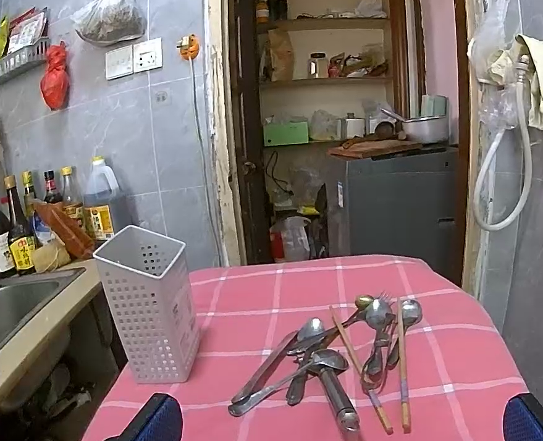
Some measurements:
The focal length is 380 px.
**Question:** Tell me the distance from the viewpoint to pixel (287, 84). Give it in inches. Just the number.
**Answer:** 86.9

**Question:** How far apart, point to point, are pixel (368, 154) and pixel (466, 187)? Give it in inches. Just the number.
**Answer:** 16.1

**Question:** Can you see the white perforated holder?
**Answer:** Yes

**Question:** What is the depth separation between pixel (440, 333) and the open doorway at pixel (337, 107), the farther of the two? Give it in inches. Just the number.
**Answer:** 72.1

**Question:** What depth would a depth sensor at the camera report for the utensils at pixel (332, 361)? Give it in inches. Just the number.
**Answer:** 15.7

